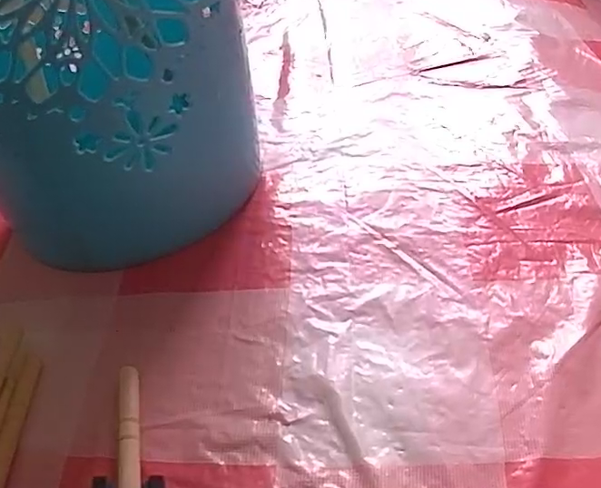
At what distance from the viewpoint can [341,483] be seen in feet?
0.386

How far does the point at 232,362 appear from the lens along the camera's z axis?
146 millimetres

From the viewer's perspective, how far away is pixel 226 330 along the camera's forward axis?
0.154 meters

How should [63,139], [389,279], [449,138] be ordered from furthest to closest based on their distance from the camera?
[449,138], [389,279], [63,139]

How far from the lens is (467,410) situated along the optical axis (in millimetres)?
128

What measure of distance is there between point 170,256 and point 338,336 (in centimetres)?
6.4

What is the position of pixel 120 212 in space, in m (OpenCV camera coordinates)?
(-0.053, -0.010, 0.161)

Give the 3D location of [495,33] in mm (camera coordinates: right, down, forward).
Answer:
(112, -116, 277)

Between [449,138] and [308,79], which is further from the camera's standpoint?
[308,79]

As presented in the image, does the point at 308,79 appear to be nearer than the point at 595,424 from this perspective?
No

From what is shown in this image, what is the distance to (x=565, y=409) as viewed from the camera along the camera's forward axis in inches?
4.93

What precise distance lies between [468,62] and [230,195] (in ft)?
0.492

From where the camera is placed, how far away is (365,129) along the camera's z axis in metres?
0.220

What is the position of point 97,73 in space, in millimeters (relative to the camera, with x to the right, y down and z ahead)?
(-48, -45, 130)

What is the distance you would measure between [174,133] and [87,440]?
88mm

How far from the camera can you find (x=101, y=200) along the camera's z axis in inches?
6.17

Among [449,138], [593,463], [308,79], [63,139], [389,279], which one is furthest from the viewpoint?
[308,79]

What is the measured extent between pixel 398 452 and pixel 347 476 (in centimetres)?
1.3

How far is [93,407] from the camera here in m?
0.138

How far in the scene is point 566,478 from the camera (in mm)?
112

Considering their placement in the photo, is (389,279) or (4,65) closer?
(4,65)

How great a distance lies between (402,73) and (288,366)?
6.47 inches

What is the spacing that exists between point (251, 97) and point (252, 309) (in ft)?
0.243
